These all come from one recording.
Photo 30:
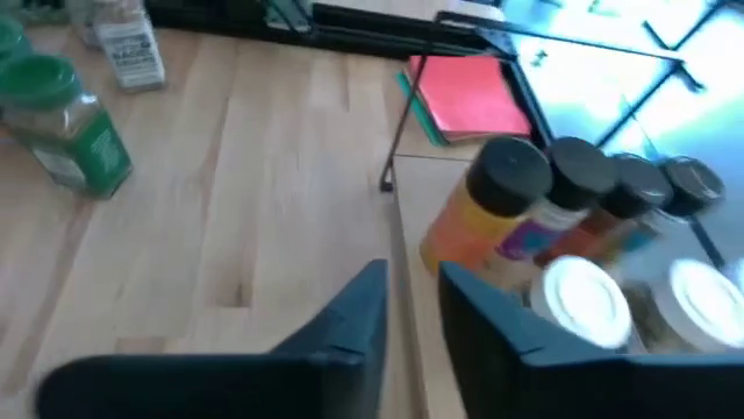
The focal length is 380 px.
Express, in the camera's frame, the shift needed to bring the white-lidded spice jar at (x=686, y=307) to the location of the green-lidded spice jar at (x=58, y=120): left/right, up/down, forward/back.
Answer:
Left by 363 millimetres; up by 108 millimetres; forward by 59 millimetres.
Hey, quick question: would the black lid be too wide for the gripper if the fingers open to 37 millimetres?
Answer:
Yep.
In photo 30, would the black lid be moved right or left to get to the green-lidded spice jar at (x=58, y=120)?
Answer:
Left.
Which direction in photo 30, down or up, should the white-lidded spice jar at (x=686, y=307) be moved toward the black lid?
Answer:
Up.
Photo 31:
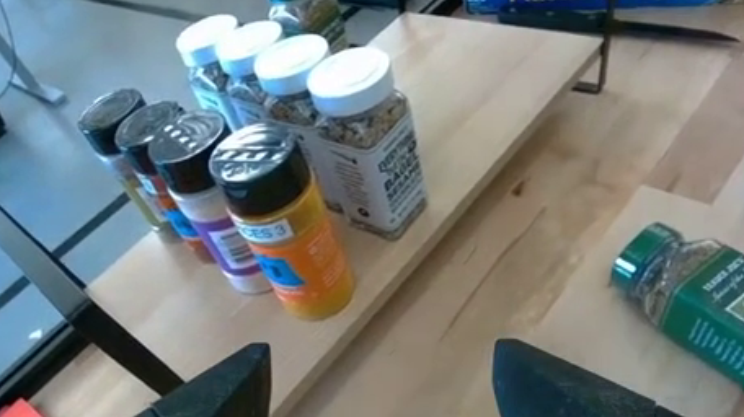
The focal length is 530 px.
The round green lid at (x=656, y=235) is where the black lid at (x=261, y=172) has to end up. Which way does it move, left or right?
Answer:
Right.
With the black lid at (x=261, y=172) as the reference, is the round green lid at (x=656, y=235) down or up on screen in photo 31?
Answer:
Down.
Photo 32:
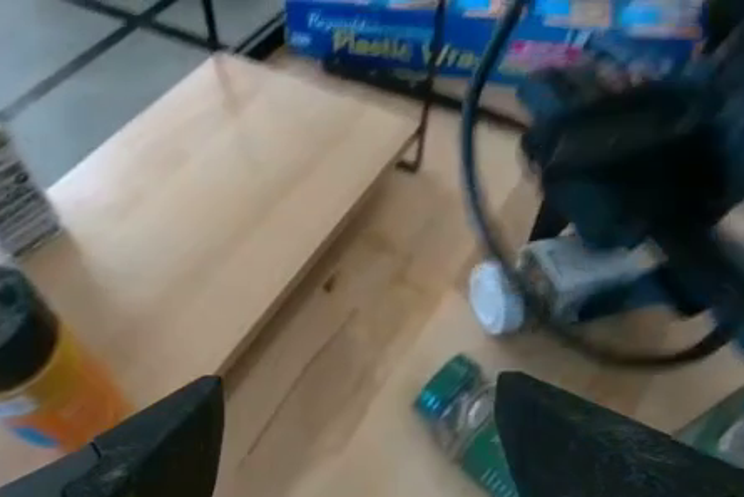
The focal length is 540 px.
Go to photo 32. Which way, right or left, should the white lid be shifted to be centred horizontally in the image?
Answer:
Left.
